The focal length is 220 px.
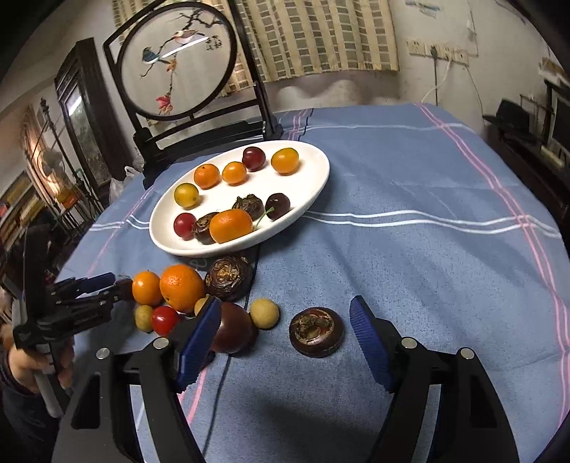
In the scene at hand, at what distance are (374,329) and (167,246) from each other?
224 millimetres

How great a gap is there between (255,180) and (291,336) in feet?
0.799

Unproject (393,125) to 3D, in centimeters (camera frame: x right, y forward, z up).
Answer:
(23.0, 38.4, 25.3)

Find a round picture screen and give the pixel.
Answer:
(177, 67)

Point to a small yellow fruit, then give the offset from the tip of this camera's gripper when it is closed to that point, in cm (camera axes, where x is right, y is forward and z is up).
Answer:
(264, 313), offset (-1.7, 2.5, -1.5)

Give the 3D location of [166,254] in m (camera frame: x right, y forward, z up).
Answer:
(-0.157, 0.256, -0.015)

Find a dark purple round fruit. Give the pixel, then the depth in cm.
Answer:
(233, 328), 13.5 cm

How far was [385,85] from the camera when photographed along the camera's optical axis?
760mm

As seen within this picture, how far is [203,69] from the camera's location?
327mm

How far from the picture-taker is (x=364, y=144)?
1.120ft

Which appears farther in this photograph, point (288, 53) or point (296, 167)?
point (288, 53)

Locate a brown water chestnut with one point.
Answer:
(316, 331)

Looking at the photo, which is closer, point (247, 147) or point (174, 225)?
point (174, 225)

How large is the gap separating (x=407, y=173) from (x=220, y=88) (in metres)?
0.392

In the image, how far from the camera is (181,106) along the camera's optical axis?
38.0 cm

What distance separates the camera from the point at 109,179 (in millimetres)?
1253

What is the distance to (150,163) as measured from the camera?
18.82 inches

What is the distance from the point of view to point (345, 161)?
12.16 inches

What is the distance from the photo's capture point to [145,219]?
34.2 cm

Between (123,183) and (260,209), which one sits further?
(123,183)
